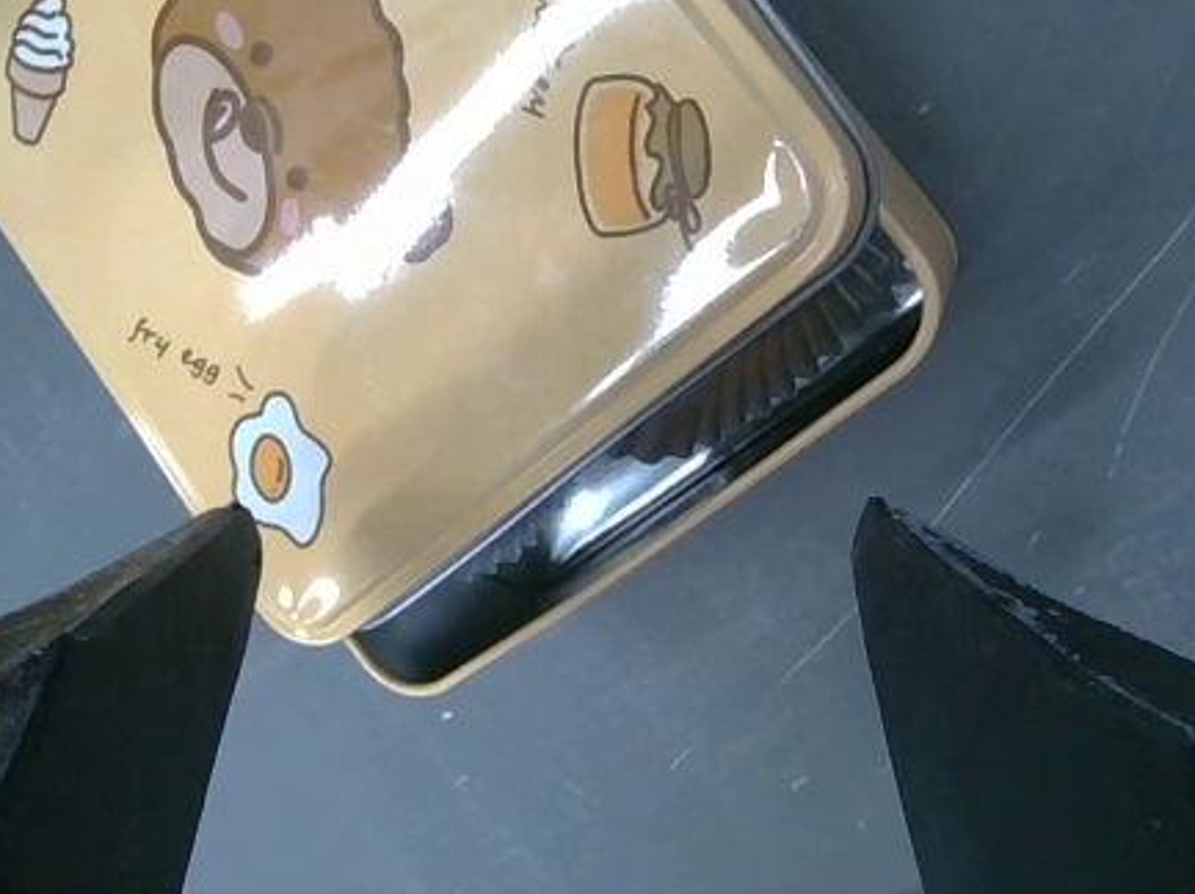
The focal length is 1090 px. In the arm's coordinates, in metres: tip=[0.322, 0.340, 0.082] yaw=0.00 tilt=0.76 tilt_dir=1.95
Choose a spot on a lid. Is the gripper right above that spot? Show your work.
Lid: pixel (371, 111)
Where the gripper would land: (630, 468)
Error right in the picture: about -0.029 m
Error up in the picture: about 0.057 m
Picture right, in the arm's axes = (cos(yaw), sin(yaw)) = (cos(0.00), sin(0.00)) = (1.000, 0.000)
Picture up, in the arm's axes = (-sin(yaw), cos(yaw)) = (0.000, 1.000)
Move = error right * picture right + error up * picture up = -0.029 * (1.000, 0.000) + 0.057 * (0.000, 1.000) = (-0.029, 0.057) m
Goal = tip + move = (0.322, 0.340) + (-0.029, 0.057) = (0.293, 0.397) m
Distance to move = sqrt((-0.029)^2 + 0.057^2) = 0.064 m
Lined up (within 0.02 m)? 0.064 >= 0.02, so no
